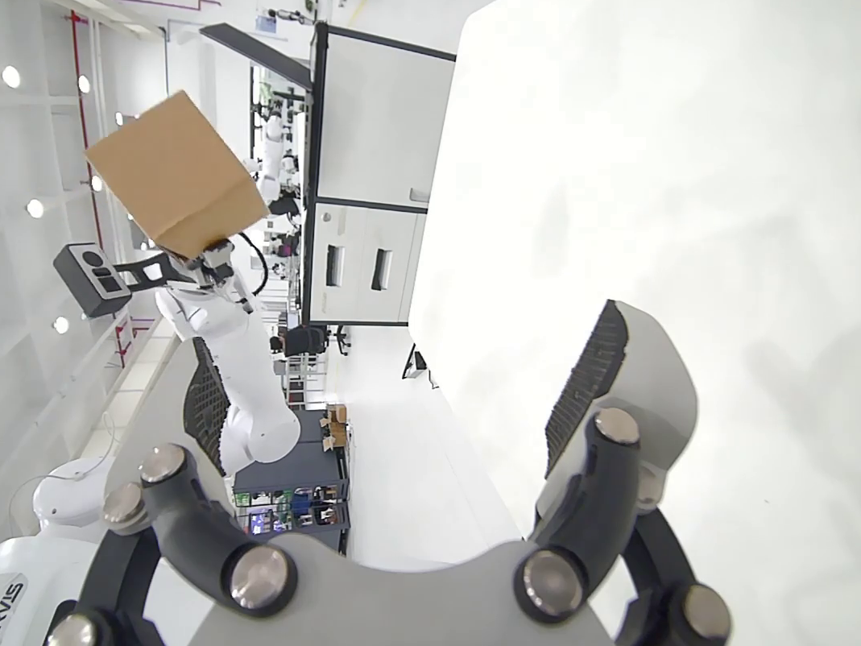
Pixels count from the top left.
Check whether the width of the carton is under 5 cm. Answer: no
depth from camera for the carton
Use centimetres. Answer in a sentence. Answer: Relative to the camera, the carton sits at a depth of 25.7 cm.
